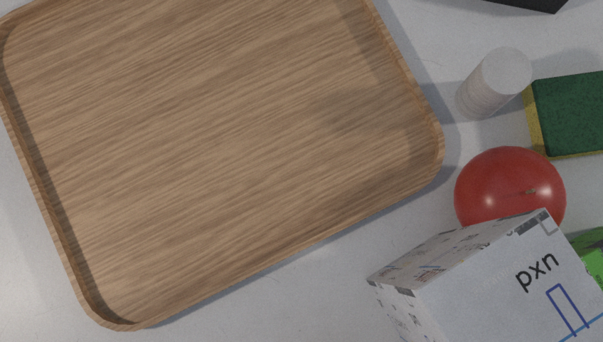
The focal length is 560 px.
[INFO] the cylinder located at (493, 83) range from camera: 388 mm.
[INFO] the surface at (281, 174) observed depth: 446 mm.
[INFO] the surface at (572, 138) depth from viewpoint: 425 mm.
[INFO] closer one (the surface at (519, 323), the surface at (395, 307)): The surface at (519, 323).
